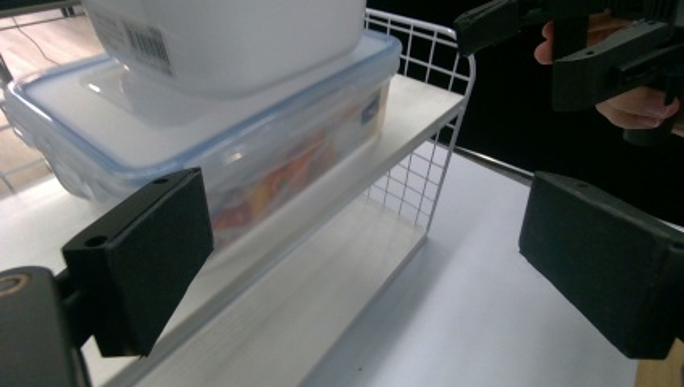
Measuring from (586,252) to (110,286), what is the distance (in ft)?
0.29

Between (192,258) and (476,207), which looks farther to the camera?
(476,207)

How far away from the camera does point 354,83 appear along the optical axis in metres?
0.20

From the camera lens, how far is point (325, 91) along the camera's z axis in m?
0.18

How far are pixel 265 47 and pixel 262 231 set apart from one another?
0.309 ft

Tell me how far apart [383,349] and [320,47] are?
29.2cm

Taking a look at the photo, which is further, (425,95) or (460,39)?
(425,95)

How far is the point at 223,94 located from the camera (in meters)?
0.15

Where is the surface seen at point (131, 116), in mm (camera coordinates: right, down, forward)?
(-92, -34, 153)

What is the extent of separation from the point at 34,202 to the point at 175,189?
18.8 centimetres

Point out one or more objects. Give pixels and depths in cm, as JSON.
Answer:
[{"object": "container", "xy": [242, 152], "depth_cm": 14.8}]

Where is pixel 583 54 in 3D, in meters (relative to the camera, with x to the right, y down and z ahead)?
(0.095, -0.055, 0.136)

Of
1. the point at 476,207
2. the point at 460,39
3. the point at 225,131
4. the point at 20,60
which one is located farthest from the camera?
the point at 20,60

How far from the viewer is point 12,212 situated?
0.20m

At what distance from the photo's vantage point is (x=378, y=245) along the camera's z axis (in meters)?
0.43

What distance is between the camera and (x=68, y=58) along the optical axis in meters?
2.06

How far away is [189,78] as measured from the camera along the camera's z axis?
14.2 cm

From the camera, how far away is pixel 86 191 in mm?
150
